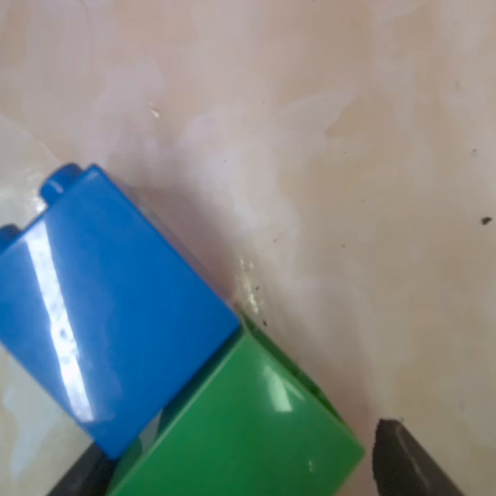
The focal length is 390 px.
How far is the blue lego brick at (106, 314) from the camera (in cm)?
6.6
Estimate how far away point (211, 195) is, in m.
0.10
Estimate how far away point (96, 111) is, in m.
0.10
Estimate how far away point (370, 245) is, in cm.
10.9
